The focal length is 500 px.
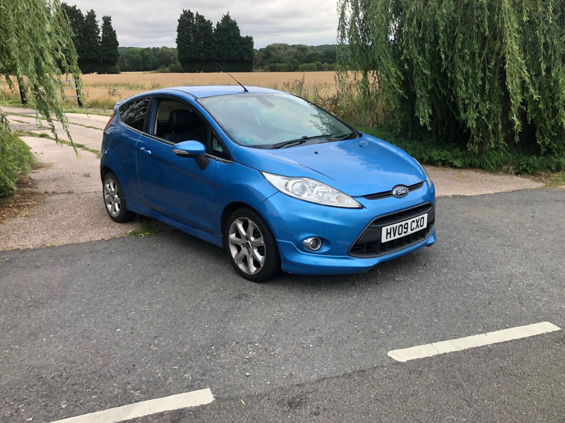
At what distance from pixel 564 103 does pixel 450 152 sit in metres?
1.98

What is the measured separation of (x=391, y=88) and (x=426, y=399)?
7011 mm

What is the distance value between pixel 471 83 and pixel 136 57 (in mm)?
78179

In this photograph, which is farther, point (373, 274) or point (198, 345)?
point (373, 274)

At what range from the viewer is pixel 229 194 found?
13.8 ft

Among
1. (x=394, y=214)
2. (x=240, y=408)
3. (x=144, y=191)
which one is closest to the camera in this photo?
(x=240, y=408)

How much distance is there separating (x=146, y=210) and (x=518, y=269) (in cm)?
374

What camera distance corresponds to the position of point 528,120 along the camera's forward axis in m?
8.06

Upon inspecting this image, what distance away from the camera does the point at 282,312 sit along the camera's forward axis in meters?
3.67

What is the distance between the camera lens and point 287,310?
3.71 meters

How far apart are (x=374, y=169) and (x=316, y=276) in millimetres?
1037

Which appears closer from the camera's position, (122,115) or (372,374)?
(372,374)

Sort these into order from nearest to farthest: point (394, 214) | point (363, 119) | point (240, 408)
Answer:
point (240, 408)
point (394, 214)
point (363, 119)

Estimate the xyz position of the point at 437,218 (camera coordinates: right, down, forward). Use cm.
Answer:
(186, 9, 595)

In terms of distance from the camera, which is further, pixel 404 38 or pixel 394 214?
pixel 404 38

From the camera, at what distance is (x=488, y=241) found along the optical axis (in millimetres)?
5071

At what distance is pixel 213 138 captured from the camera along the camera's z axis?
4544 millimetres

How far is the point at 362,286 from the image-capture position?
4.07 meters

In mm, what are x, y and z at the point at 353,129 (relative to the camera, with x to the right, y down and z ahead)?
(776, -903, 5430)

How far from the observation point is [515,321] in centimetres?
341

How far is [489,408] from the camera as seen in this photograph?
8.31 feet

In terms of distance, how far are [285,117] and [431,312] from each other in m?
2.53

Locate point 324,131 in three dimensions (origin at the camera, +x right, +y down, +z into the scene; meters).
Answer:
(0.43, -0.82, 5.07)
